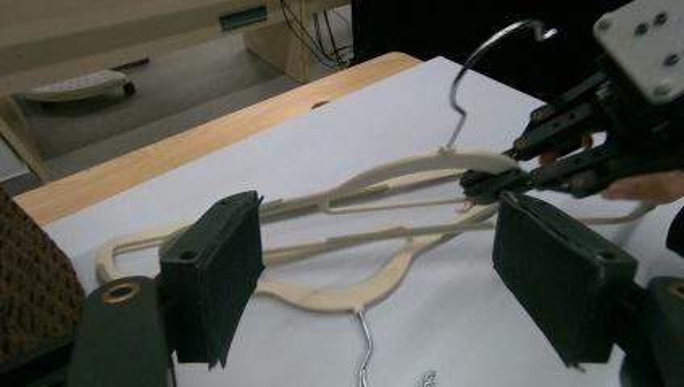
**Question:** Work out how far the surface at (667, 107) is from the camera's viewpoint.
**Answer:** 177 mm

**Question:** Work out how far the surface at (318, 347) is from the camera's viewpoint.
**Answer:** 267 mm

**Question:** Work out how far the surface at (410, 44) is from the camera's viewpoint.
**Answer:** 1325 mm

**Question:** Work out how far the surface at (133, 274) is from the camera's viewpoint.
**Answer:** 315 mm

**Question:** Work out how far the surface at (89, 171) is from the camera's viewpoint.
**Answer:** 429 mm

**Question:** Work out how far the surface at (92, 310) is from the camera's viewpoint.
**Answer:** 60 mm

